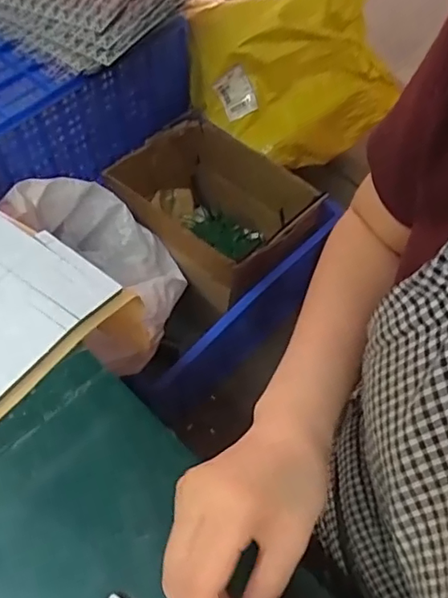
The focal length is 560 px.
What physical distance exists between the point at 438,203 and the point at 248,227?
1007 mm

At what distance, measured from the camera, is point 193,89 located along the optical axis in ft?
4.044

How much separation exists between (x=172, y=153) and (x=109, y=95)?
16.6 centimetres

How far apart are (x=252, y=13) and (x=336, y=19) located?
18.5 centimetres

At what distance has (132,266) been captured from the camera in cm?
100.9

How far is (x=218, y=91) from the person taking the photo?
1197 mm

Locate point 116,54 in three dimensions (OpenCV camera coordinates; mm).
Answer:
(-184, -420, 1004)

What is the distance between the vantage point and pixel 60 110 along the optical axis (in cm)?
101.2

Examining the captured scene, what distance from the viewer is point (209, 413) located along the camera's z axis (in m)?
1.060

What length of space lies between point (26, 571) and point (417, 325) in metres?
0.246

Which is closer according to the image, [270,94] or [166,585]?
[166,585]

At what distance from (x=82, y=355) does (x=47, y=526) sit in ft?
0.366

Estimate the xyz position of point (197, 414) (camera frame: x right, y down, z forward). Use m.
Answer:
(-0.051, 0.219, 1.052)

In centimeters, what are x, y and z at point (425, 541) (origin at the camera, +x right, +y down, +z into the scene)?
(9.0, 10.8, 24.3)

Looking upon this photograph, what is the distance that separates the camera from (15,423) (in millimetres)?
354

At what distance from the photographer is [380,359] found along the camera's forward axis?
285 mm

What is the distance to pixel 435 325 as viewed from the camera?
0.831ft

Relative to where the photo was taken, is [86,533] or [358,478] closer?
[86,533]

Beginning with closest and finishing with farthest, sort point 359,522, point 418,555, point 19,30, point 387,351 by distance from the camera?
point 418,555 → point 387,351 → point 359,522 → point 19,30

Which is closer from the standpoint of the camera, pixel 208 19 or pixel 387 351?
pixel 387 351

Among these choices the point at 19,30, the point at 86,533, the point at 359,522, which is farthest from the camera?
the point at 19,30

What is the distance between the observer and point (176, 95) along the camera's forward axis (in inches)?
48.59

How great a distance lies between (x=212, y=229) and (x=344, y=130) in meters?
0.374
